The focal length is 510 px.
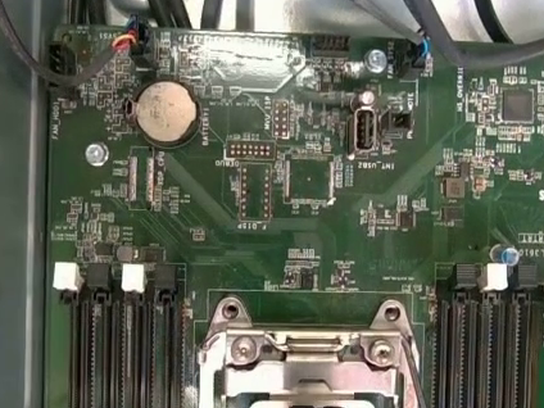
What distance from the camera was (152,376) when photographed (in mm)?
170

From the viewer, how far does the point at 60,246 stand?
17.4cm

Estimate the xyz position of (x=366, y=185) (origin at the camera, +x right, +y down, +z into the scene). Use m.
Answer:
(0.033, -0.006, 0.177)

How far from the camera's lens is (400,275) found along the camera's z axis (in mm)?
176

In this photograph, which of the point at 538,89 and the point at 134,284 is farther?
the point at 538,89

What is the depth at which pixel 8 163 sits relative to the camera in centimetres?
15.5

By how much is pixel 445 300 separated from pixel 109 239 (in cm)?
11.7

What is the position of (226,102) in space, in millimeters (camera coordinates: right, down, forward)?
(-15, -35, 178)

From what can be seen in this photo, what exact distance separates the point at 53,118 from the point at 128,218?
4.2 cm

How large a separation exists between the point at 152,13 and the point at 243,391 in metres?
0.140

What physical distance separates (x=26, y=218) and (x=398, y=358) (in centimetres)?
13.1

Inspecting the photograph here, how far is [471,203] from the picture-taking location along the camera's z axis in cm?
17.8

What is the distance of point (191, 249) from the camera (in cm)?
17.5

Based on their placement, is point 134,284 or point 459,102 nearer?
point 134,284

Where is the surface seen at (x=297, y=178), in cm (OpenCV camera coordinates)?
(0.9, -0.8, 17.7)

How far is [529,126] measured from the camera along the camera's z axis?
180mm

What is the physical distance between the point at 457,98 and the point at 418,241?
2.08 inches

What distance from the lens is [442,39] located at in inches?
6.03

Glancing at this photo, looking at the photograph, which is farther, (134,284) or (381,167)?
(381,167)

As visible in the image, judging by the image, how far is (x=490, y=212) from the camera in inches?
7.00

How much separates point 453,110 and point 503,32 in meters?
0.035
